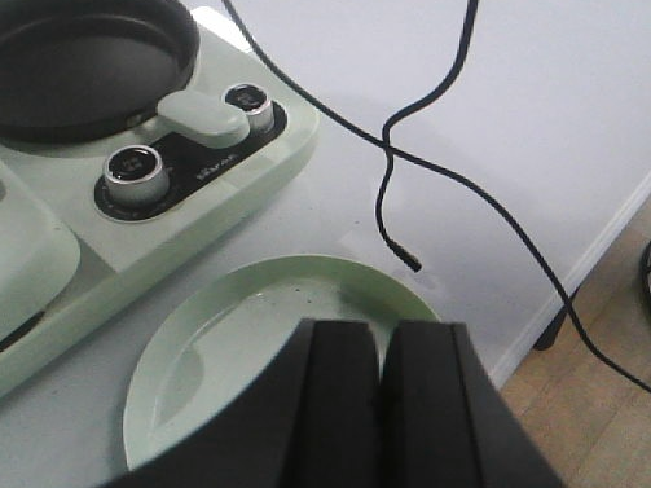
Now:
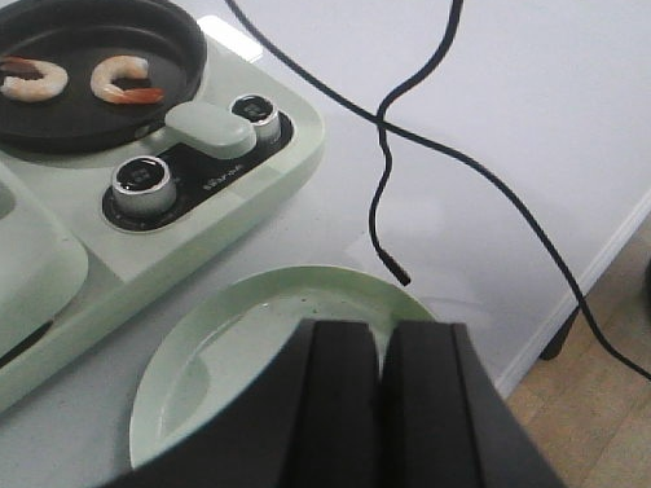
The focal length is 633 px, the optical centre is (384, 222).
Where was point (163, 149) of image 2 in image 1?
[155, 138]
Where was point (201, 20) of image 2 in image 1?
[195, 10]
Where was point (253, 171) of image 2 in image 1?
[246, 160]
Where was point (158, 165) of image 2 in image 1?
[150, 154]
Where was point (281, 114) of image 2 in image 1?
[274, 103]
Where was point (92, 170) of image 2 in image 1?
[83, 159]
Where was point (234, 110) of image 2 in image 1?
[227, 99]
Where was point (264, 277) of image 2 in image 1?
[258, 267]
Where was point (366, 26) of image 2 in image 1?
[360, 15]
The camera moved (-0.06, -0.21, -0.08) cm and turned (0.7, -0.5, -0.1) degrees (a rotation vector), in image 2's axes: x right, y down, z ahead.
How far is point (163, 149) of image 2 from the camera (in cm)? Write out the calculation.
In image 1: (155, 138)
Lens distortion: small
Without the rotation = (155, 138) rotated by (-0.7, 0.5, 0.1) degrees = (162, 146)
Parallax in y = 146 − 149 = -3 px, too small to triangulate
Depth ≈ 41.5 cm
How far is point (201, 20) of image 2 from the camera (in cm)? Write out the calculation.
In image 1: (195, 10)
Lens distortion: small
Without the rotation = (195, 10) rotated by (-0.7, 0.5, 0.1) degrees = (202, 19)
Parallax in x = 202 − 201 = 1 px, too small to triangulate
Depth ≈ 60.9 cm
